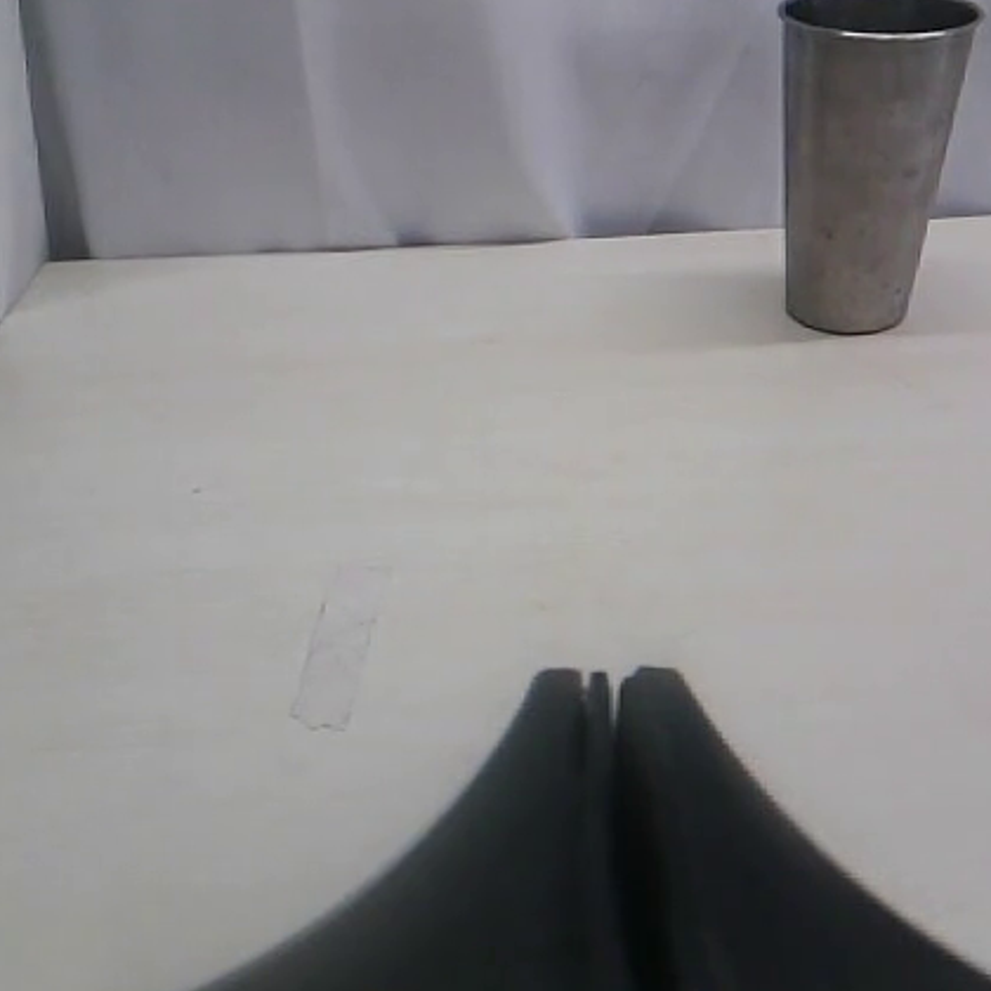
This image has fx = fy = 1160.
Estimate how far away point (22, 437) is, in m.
0.492
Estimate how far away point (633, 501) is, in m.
0.447
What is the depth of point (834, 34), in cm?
47.8
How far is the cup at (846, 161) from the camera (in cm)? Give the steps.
True size ≈ 7.2 cm
Edges: (782, 161), (944, 161)
Apparent size = 944 - 782 = 162 px
Distance = focal length * true size / apparent size = 1160 * 7.2 / 162 = 51.6 cm
